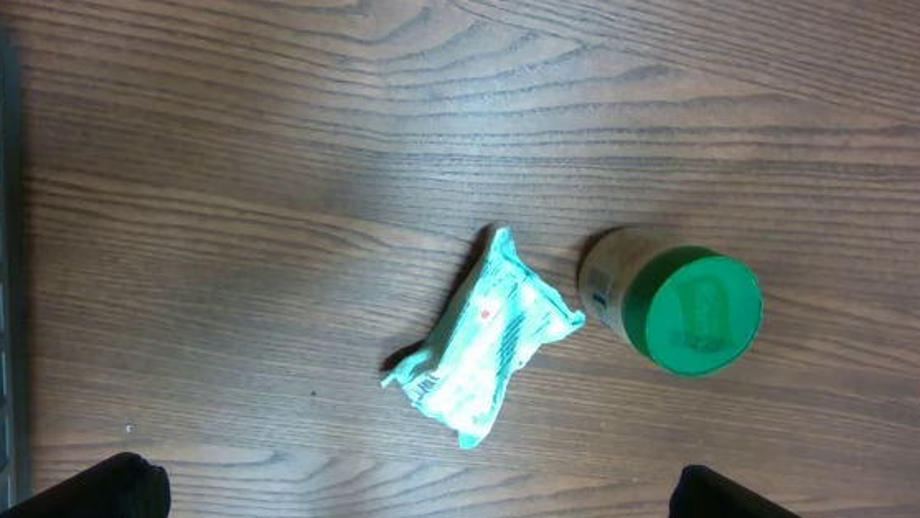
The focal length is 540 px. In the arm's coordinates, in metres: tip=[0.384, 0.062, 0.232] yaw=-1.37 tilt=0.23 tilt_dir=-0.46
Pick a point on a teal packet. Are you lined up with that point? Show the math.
Teal packet: pixel (508, 314)
Spot straight below the gripper: (359, 246)
Offset right in the picture ≈ 0.085 m
Offset up in the picture ≈ -0.036 m
Picture right, in the arm's axes = (cos(yaw), sin(yaw)) = (cos(-1.37), sin(-1.37)) = (0.199, -0.980)
Picture up, in the arm's axes = (-sin(yaw), cos(yaw)) = (0.980, 0.199)
Move = offset right * picture right + offset up * picture up = 0.085 * (0.199, -0.980) + (-0.036) * (0.980, 0.199) = (-0.018, -0.090) m
Target = tip + move = (0.384, 0.062) + (-0.018, -0.090) = (0.366, -0.028) m
Length of the move = sqrt((-0.018)^2 + (-0.090)^2) = 0.092 m
Lined up (within 0.02 m)? 0.092 >= 0.02, so no
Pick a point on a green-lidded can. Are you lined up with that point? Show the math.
Green-lidded can: pixel (673, 294)
Spot straight below the gripper: (359, 246)
Offset right in the picture ≈ 0.152 m
Offset up in the picture ≈ -0.011 m
Picture right, in the arm's axes = (cos(yaw), sin(yaw)) = (cos(-1.37), sin(-1.37)) = (0.199, -0.980)
Picture up, in the arm's axes = (-sin(yaw), cos(yaw)) = (0.980, 0.199)
Move = offset right * picture right + offset up * picture up = 0.152 * (0.199, -0.980) + (-0.011) * (0.980, 0.199) = (0.019, -0.151) m
Target = tip + move = (0.384, 0.062) + (0.019, -0.151) = (0.403, -0.089) m
Length of the move = sqrt(0.019^2 + (-0.151)^2) = 0.152 m
Lined up (within 0.02 m)? 0.152 >= 0.02, so no
